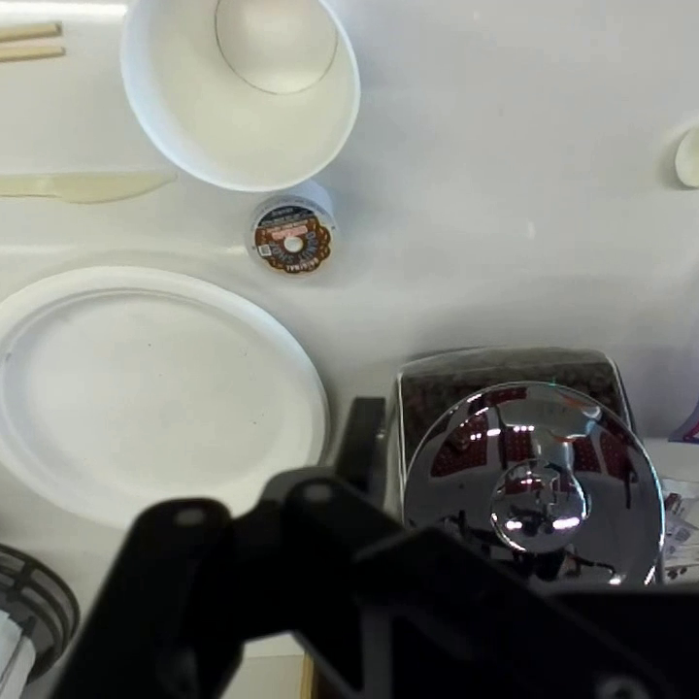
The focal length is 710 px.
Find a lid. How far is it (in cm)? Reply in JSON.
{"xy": [532, 474], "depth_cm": 35.7}
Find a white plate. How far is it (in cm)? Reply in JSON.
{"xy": [148, 396], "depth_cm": 47.9}
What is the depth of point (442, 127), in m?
0.395
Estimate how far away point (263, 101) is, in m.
0.365
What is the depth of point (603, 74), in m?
0.383
